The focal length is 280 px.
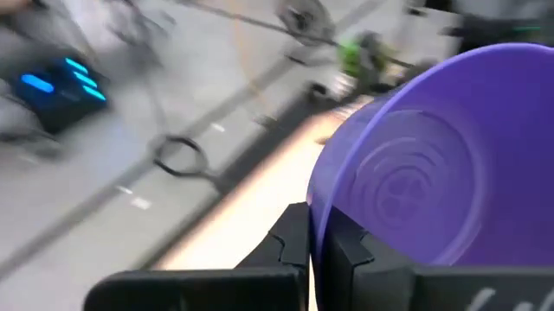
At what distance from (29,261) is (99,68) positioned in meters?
1.891

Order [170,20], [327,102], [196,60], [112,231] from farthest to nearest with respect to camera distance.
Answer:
1. [170,20]
2. [196,60]
3. [112,231]
4. [327,102]

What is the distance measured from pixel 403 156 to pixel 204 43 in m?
3.159

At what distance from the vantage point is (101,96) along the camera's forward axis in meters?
2.180

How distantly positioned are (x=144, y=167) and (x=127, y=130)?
449 millimetres

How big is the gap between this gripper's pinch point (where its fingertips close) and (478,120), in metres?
0.092

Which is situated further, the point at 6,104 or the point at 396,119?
the point at 6,104

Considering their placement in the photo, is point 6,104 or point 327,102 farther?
point 6,104

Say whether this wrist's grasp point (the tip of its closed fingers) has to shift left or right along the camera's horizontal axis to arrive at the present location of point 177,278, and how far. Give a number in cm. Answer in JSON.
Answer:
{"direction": "left", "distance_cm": 2.3}

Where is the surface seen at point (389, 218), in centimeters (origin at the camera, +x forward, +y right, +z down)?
(13.7, 5.4, 3.0)

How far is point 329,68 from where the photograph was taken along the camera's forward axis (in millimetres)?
2460

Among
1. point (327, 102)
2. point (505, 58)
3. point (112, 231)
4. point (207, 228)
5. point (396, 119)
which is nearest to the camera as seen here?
point (505, 58)

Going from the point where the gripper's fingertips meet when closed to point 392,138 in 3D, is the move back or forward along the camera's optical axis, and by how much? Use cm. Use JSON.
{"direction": "forward", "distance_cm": 2.0}

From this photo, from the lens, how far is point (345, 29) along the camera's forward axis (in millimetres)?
2851

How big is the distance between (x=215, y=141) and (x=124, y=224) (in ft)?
2.455

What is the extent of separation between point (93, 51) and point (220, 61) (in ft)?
4.403

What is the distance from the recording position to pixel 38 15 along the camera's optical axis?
2145 mm

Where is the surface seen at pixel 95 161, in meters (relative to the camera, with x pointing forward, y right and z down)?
(1.880, -1.242, 0.019)

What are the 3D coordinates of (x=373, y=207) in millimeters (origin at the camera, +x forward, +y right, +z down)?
(134, 45, 24)

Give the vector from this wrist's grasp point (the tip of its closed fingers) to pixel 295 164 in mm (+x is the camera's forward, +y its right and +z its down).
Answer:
(495, 25, -6)

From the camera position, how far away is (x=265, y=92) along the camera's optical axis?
7.476 ft

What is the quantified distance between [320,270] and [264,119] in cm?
199.7

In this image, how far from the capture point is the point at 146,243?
145.6 centimetres

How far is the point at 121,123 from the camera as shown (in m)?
2.124

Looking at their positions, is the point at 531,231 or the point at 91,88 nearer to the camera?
the point at 531,231

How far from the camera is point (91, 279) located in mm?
1348

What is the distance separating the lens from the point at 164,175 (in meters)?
1.755
